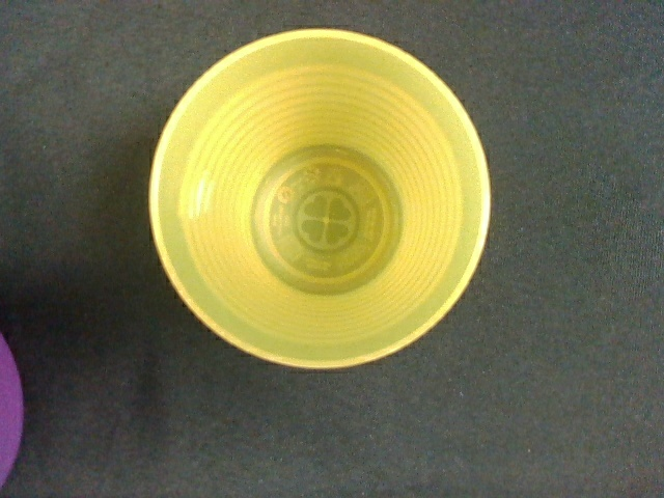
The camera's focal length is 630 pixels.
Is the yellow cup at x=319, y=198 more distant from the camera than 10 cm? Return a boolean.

True

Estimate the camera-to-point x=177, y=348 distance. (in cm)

22.8

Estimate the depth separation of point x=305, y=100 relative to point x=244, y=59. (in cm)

3.5

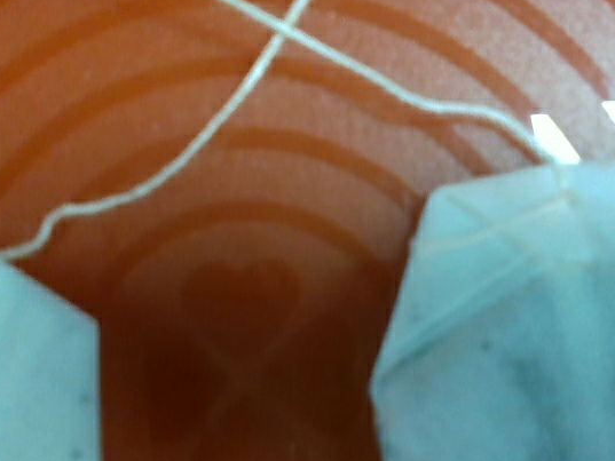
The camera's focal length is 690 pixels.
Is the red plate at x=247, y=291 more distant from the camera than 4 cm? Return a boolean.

True

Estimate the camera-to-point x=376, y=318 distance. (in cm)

6.6

